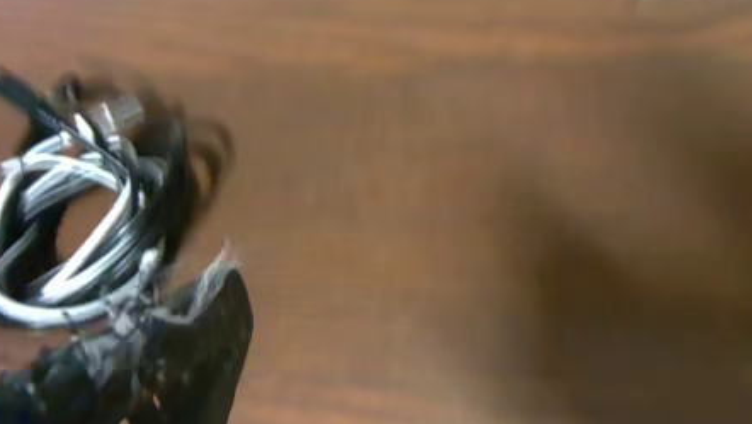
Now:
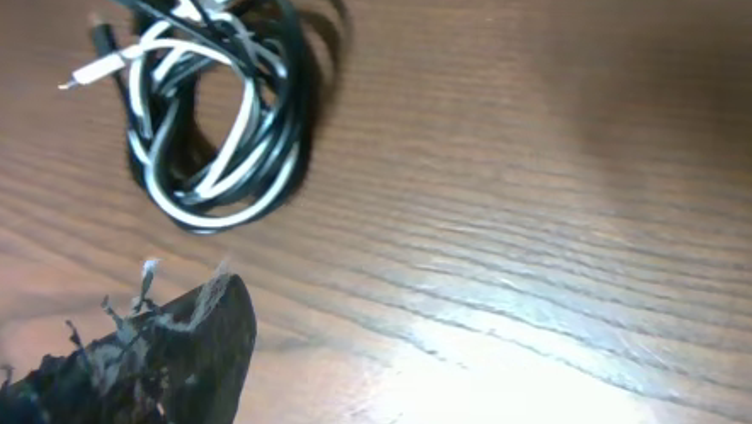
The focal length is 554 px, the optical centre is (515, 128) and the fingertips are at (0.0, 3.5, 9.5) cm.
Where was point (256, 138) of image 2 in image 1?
[123, 231]
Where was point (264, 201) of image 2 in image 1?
[122, 291]
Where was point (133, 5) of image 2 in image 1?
[32, 112]
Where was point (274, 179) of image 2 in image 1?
[135, 271]
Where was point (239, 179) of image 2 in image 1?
[96, 270]
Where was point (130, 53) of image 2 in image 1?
[9, 164]
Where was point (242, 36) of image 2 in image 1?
[129, 150]
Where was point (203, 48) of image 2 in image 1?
[85, 164]
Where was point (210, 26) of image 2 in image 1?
[99, 141]
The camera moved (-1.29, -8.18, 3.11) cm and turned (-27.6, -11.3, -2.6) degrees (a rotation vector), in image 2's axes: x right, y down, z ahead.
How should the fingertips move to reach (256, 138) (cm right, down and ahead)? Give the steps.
Same point in image 1: (123, 231)
Lens distortion: small
With the camera's turn undone = (123, 231) rotated by (27.6, 11.3, 2.6) degrees = (262, -54)
Shift in y = -54 − 138 = -192 px
Pixels from centre = -54 − 128 = -182 px
Depth = (focal length × move down − pixels from centre × move ahead) / shift = (554 × (-8.18) − (-182) × 3.11) / (-192) = (-4531.72 − (-566.02)) / (-192) = -3965.7 / (-192) = 20.7 cm
Right of the camera = (x − centre x) × depth / focal length = (256 − 515) × 20.7 / 554 = -9.7 cm
Down from the camera = (y − centre y) × depth / focal length = (138 − 128) × 20.7 / 554 = 0.4 cm
Offset = (right, down, depth) − fingertips = (-9.7, 0.4, 20.7) − (0.0, 3.5, 9.5) = (-9.7, -3.1, 11.2) cm
Between the fingers? no
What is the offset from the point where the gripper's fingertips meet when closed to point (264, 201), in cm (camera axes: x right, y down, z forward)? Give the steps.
Same point in image 1: (122, 291)
Lens distortion: small
With the camera's turn undone = (122, 291) rotated by (27.6, 11.3, 2.6) degrees = (272, 1)
Shift in y = 1 − 201 = -200 px
Pixels from centre = 1 − 128 = -127 px
Depth = (focal length × move down − pixels from centre × move ahead) / shift = (554 × (-8.18) − (-127) × 3.11) / (-200) = (-4531.72 − (-394.97)) / (-200) = -4136.75 / (-200) = 20.7 cm
Right of the camera = (x − centre x) × depth / focal length = (264 − 515) × 20.7 / 554 = -9.4 cm
Down from the camera = (y − centre y) × depth / focal length = (201 − 128) × 20.7 / 554 = 2.7 cm
Offset = (right, down, depth) − fingertips = (-9.4, 2.7, 20.7) − (0.0, 3.5, 9.5) = (-9.4, -0.8, 11.2) cm
Between the fingers? no
